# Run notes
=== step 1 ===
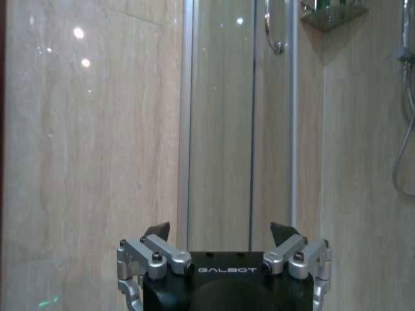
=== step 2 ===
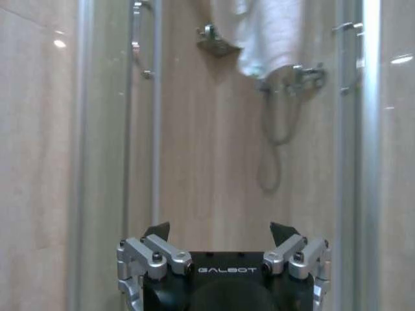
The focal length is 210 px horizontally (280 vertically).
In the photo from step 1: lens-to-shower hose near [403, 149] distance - 89.1 centimetres
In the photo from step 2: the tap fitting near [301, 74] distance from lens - 106.9 centimetres
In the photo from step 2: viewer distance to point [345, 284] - 88.6 centimetres
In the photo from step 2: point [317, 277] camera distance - 15.5 centimetres
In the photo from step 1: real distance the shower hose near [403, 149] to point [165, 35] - 104.7 centimetres
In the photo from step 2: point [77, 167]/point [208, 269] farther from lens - Point [77, 167]
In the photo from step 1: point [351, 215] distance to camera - 108.6 centimetres
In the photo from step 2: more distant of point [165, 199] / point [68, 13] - Point [165, 199]
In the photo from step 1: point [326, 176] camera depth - 123.2 centimetres
